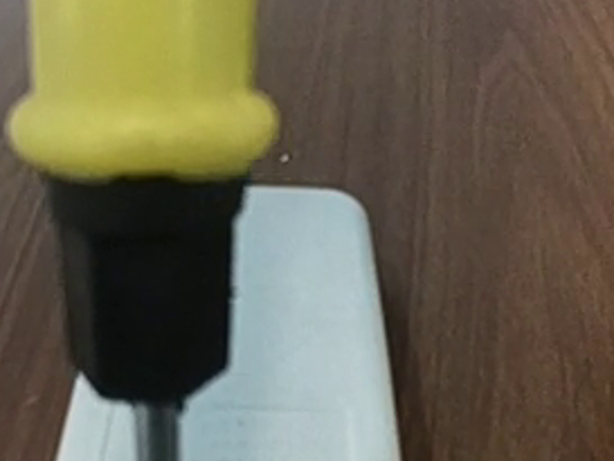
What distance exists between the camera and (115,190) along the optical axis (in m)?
0.047

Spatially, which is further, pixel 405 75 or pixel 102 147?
pixel 405 75

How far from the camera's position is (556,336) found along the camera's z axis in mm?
144

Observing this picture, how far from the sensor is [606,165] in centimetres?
17.4

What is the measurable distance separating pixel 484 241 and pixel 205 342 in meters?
0.125

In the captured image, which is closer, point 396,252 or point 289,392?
point 289,392

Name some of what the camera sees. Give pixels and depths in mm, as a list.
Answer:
- remote control [282,417]: 114 mm

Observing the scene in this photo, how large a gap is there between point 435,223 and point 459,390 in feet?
0.159

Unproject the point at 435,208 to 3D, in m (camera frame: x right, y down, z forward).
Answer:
(0.031, -0.006, 0.184)

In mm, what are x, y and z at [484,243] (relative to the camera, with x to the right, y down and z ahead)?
(40, 3, 169)

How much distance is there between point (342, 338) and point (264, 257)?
0.026 meters

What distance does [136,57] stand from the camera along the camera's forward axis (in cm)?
4.5

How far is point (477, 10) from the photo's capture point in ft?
0.815

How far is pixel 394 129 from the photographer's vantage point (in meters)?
0.213

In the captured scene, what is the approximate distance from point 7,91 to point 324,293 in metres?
0.288

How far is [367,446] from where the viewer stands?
111mm

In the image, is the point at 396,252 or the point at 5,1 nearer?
the point at 396,252

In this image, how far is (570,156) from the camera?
180 mm
